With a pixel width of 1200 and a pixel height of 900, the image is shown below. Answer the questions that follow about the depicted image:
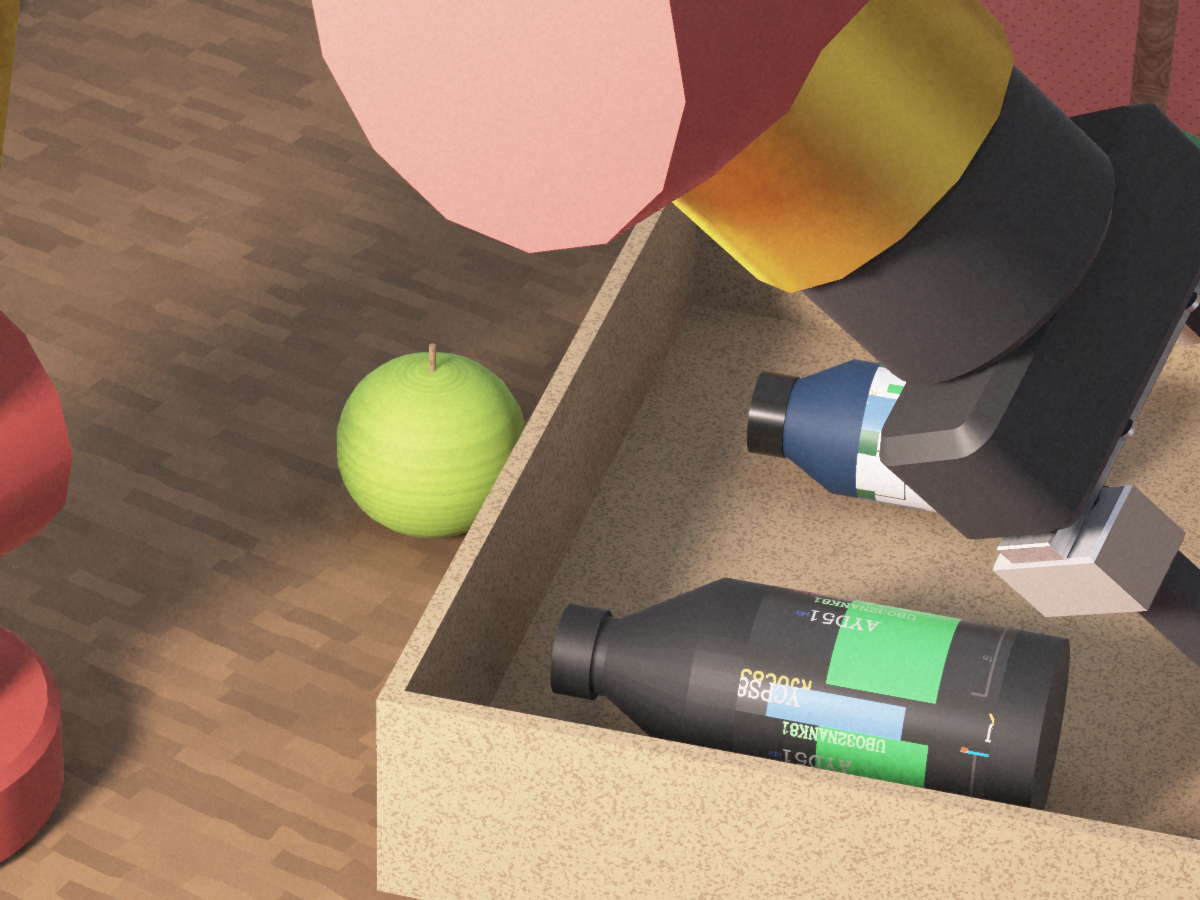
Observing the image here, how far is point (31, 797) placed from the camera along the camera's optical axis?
1.35m

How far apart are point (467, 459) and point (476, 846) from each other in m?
0.19

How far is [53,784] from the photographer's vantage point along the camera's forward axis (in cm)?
137.1

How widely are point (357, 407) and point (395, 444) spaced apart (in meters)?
0.02

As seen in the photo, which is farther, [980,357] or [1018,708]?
[1018,708]

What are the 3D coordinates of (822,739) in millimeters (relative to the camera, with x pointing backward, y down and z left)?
(-1354, 92, -71)

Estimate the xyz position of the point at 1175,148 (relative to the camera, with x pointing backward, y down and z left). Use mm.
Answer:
(-912, -64, -123)

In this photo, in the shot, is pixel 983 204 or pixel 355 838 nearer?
pixel 983 204

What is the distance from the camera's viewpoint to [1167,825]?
138.5 centimetres

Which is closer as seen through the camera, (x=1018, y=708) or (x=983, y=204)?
(x=983, y=204)

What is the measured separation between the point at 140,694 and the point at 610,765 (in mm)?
209

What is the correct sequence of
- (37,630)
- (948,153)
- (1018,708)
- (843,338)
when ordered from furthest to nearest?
(843,338)
(37,630)
(1018,708)
(948,153)

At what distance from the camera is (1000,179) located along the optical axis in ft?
2.84

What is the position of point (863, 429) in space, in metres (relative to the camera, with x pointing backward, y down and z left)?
(-1.509, -0.007, -0.093)

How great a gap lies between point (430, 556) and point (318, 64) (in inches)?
14.63

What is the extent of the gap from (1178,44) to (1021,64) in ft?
0.44

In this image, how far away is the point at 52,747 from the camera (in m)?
1.36

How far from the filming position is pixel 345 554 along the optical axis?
1508 millimetres

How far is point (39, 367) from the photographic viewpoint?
1.32m

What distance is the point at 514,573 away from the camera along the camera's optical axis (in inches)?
56.43

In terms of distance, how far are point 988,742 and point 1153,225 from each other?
0.46 m

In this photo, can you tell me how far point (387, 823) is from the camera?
1.34m

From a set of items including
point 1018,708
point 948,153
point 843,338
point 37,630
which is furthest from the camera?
point 843,338
